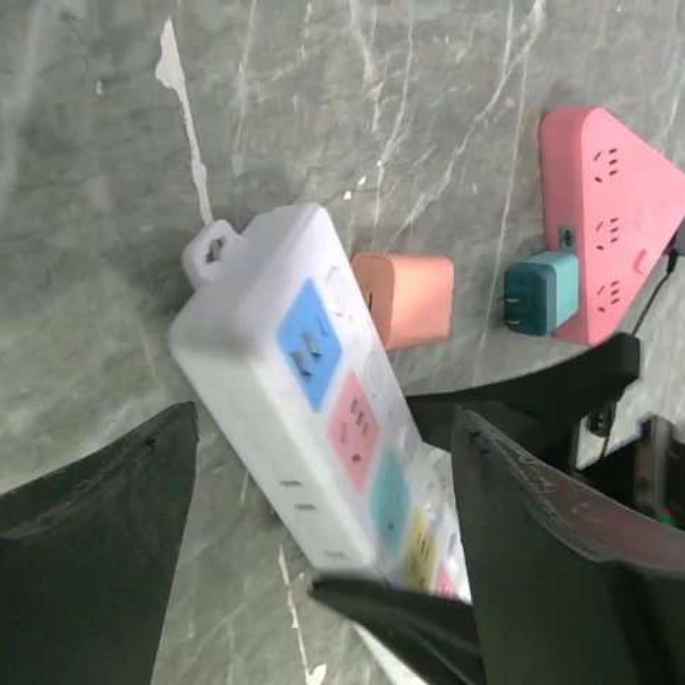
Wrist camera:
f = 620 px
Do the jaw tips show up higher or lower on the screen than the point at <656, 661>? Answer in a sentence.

In the image, the jaw tips appear higher than the point at <656, 661>.

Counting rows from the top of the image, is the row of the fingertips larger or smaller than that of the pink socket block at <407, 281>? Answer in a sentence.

The row number is larger for the fingertips.

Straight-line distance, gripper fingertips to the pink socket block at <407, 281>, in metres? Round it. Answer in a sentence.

The distance separating the pink socket block at <407, 281> from the fingertips is 0.13 metres.

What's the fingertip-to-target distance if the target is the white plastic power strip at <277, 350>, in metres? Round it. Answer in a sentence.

The distance from the fingertips to the white plastic power strip at <277, 350> is 0.04 metres.

